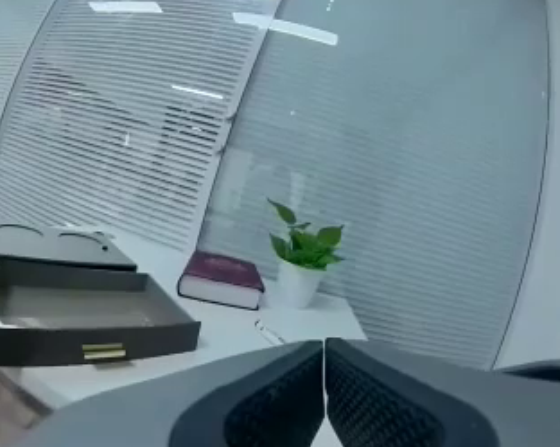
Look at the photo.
The camera is separated from the surface at (223, 230) by 79.9 centimetres.
The surface at (332, 327) lies at roughly 52.0 centimetres from the camera.
The camera is separated from the surface at (404, 225) by 75.0 centimetres.
A straight line from the surface at (131, 352) to the surface at (223, 230) would be 54.5 centimetres long.
The surface at (332, 327) and the surface at (458, 422) sit about 50.4 centimetres from each other.
Comparing how far the surface at (352, 316) and the surface at (315, 182) are from the camera, the nearer is the surface at (352, 316).
Seen from the camera, the surface at (131, 352) lies at a depth of 26.7 centimetres.
The surface at (458, 422) appears at a camera distance of 4.7 centimetres.
